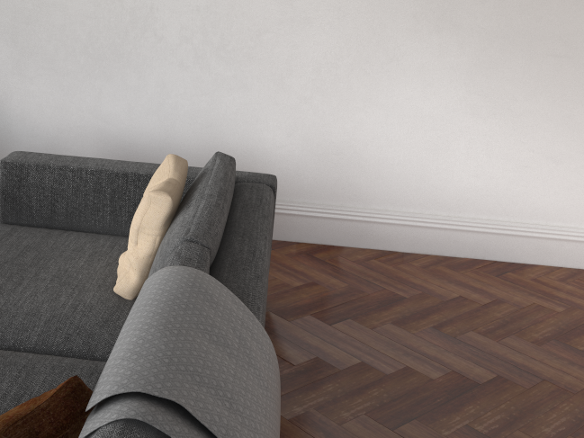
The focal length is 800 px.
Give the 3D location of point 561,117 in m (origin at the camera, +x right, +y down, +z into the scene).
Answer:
(1.48, -0.56, 4.50)

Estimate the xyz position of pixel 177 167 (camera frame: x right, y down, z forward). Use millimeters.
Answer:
(-436, -196, 3019)

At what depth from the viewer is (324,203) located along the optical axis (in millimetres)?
4663

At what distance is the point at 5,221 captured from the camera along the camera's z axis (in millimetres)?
3536

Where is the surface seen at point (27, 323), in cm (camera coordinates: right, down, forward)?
(-88, 35, 260)

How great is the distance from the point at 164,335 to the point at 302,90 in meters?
2.91

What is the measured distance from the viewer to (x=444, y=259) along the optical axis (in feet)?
15.3

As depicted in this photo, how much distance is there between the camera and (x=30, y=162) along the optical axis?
136 inches

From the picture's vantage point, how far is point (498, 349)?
3644 mm

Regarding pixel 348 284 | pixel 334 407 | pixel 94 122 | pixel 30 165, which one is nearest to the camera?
pixel 334 407

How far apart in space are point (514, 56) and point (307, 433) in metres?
2.53

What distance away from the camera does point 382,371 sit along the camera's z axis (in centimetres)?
333

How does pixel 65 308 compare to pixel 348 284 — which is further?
pixel 348 284

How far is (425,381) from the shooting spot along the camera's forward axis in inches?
130

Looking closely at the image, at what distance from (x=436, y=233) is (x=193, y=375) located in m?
3.23

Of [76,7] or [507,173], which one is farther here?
[507,173]

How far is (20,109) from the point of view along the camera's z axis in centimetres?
449

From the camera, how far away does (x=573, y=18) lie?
433cm

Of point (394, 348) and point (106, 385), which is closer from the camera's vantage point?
point (106, 385)

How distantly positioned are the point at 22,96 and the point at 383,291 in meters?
2.30

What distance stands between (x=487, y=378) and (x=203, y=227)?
60.4 inches

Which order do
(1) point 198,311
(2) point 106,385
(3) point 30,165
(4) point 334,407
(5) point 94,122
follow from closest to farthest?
(2) point 106,385 < (1) point 198,311 < (4) point 334,407 < (3) point 30,165 < (5) point 94,122

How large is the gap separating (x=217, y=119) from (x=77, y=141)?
83 cm
